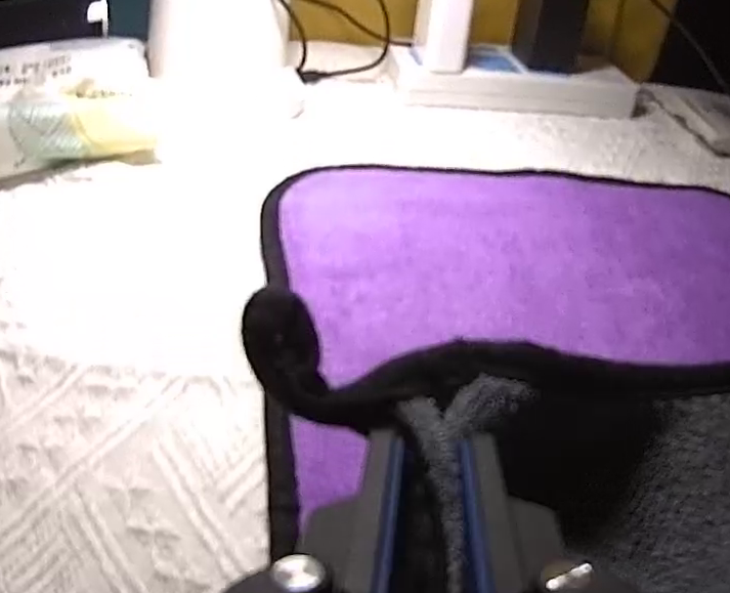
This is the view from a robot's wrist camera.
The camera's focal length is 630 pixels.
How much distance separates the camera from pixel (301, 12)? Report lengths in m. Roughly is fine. 0.45
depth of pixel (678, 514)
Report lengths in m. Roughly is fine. 0.13
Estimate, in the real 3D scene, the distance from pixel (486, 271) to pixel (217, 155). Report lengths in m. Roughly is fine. 0.16
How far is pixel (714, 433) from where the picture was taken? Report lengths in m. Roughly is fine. 0.14
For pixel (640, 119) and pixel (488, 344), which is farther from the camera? pixel (640, 119)
